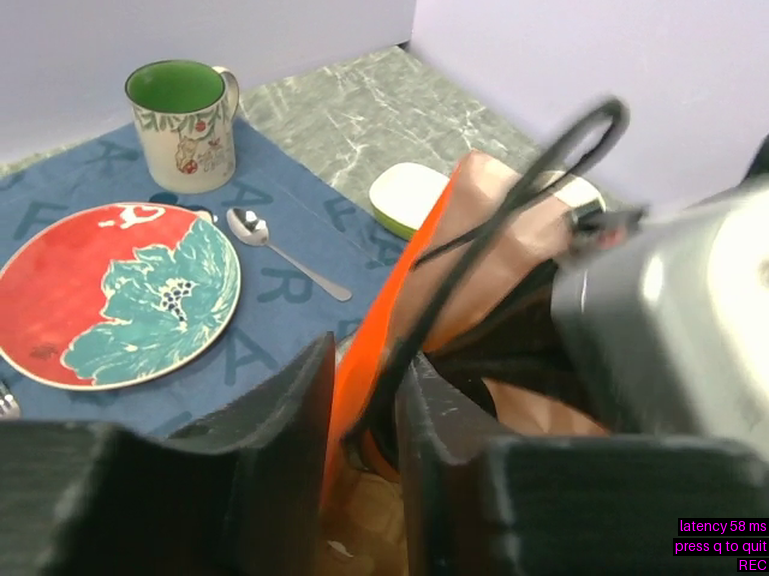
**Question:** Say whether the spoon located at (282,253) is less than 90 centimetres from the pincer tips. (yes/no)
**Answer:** yes

